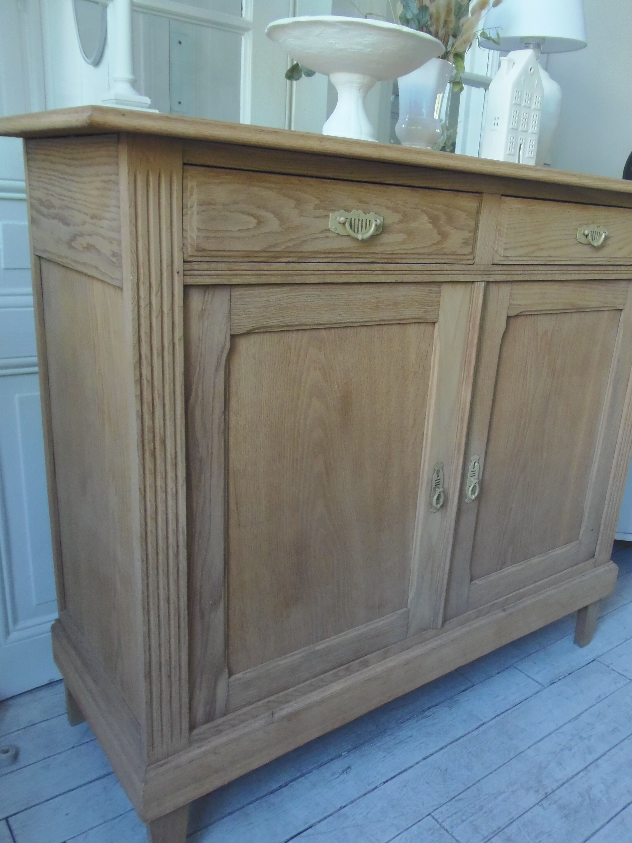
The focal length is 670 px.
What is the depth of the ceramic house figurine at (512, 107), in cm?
113.4
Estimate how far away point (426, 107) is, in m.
1.03
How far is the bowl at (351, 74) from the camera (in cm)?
93.3
